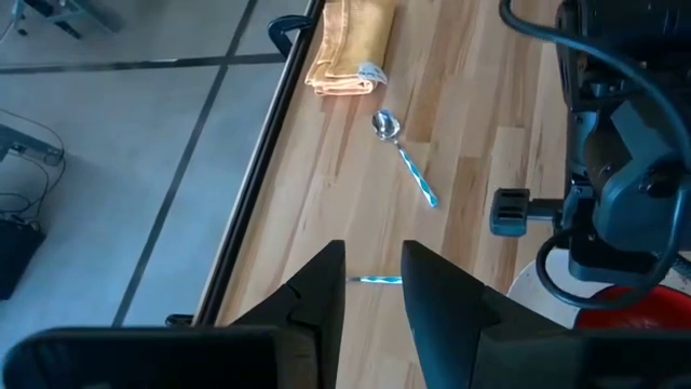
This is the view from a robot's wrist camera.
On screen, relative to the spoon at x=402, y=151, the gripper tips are lower.
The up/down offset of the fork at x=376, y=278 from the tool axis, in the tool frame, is 20.8 centimetres down.
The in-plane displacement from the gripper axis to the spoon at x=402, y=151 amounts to 6.8 centimetres right and 5.8 centimetres down.
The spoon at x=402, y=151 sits 42.6 centimetres from the gripper's fingertips.
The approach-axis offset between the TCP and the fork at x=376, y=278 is 31.0 centimetres.
